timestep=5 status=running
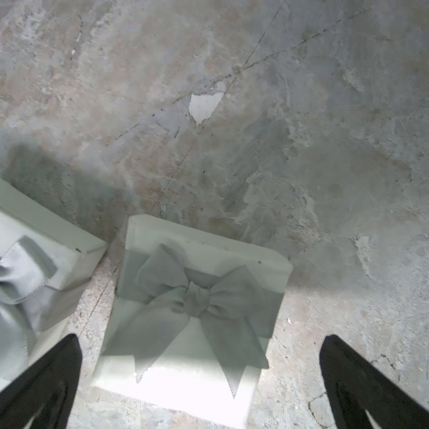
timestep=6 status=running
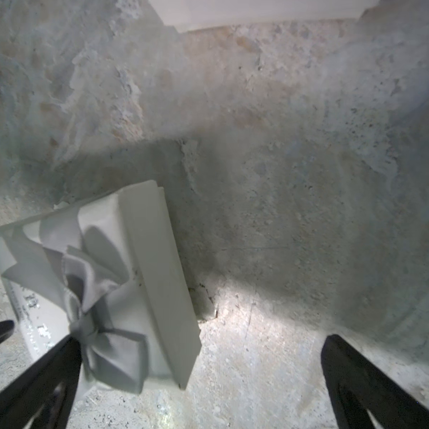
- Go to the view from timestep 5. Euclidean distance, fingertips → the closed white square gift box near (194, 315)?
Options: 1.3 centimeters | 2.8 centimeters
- 1.3 centimeters
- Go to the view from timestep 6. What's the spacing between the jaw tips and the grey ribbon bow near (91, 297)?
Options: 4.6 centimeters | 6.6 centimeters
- 4.6 centimeters
